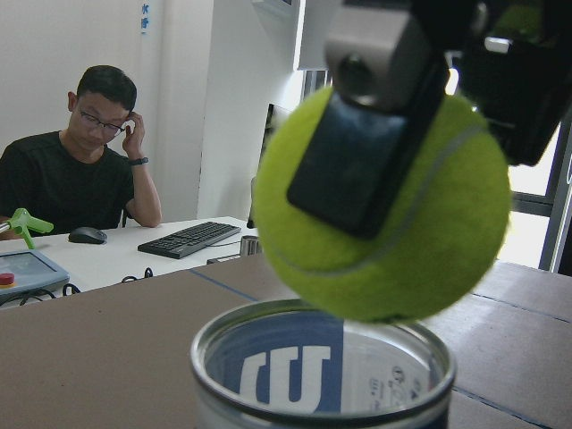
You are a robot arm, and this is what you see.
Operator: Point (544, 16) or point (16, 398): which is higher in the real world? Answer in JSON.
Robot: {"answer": "point (544, 16)"}
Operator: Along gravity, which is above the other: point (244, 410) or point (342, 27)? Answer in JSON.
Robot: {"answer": "point (342, 27)"}
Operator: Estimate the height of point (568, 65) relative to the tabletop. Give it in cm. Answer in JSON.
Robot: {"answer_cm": 30.3}
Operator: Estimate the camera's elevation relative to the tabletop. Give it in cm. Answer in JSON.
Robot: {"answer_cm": 27.1}
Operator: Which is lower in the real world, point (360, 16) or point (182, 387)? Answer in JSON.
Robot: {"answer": "point (182, 387)"}
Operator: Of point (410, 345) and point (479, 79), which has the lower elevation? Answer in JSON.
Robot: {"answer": "point (410, 345)"}
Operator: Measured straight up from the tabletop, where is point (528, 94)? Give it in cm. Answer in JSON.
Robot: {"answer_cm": 29.4}
